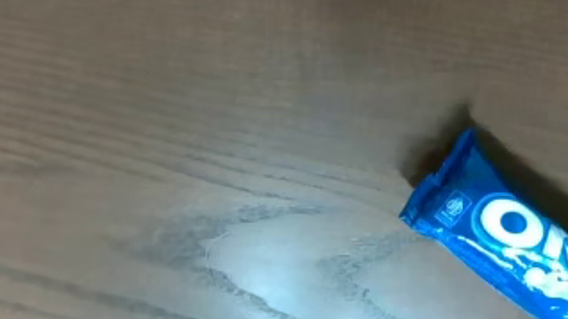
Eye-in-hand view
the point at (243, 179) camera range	0.31m
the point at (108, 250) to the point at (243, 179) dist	0.09m
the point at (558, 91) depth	0.29m
